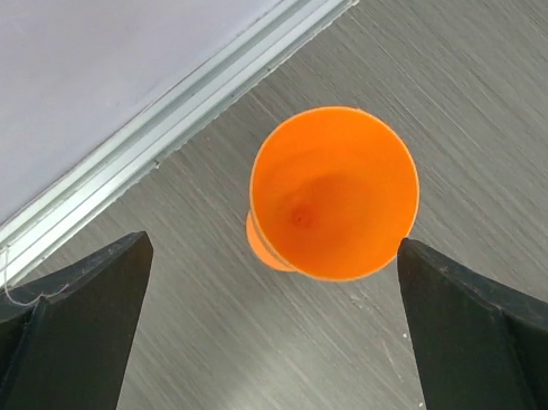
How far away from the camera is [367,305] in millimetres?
365

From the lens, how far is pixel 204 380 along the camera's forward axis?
34.5 cm

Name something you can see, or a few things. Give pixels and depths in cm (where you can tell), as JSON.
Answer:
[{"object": "pale wall", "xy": [57, 26], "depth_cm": 25.1}, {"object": "silver rail", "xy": [202, 93], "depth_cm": 41.4}, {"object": "orange wine glass", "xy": [334, 194]}]

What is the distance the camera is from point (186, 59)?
1.320ft

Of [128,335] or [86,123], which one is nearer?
[128,335]

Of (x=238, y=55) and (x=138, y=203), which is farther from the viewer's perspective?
(x=238, y=55)

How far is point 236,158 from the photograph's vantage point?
0.375 m

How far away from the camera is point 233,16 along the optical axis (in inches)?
15.67

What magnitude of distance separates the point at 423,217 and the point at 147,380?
0.865 feet

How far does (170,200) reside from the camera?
364 mm

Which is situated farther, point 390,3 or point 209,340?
point 390,3

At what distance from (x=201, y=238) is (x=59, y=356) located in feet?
0.896

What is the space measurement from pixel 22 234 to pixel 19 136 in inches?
4.33

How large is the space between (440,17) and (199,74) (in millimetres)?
240

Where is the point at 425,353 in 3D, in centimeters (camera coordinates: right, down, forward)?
(4.2, 4.1, 12.2)

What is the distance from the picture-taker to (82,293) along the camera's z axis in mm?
98

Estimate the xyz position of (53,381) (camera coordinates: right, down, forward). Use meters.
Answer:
(-0.044, 0.035, 0.087)

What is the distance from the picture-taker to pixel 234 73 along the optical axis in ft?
1.364
